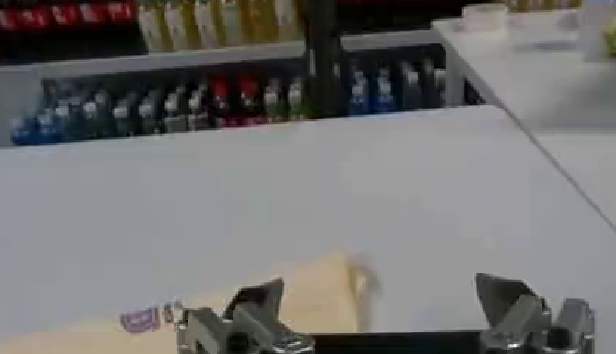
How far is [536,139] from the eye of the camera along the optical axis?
549mm

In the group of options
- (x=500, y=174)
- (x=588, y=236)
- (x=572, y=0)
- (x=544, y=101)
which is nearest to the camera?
(x=588, y=236)

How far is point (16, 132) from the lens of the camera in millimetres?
1505

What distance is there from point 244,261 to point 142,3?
3.742ft

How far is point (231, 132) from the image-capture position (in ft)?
2.170

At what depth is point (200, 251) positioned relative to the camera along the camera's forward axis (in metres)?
0.435

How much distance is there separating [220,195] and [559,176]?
34.7 centimetres

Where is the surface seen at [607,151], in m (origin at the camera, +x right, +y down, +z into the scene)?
(0.332, -0.029, 0.504)

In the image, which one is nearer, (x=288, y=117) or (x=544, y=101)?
(x=544, y=101)

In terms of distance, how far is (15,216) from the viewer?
0.529 meters

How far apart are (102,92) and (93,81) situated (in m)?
0.109

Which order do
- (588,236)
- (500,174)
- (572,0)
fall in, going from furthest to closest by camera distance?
1. (572,0)
2. (500,174)
3. (588,236)

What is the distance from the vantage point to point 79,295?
402mm

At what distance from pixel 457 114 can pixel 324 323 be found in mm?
398

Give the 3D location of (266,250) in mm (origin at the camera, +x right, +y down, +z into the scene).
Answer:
(-34, 62, 425)

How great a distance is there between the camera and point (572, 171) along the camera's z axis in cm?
47.4

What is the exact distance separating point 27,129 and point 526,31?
54.11 inches

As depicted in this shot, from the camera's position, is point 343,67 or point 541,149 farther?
point 343,67

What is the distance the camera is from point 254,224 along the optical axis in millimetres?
460

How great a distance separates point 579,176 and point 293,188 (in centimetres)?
29.3

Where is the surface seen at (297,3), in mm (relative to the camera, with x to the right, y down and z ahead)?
(-24, -467, 1342)

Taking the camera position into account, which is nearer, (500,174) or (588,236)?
(588,236)

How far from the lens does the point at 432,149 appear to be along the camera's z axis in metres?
0.556
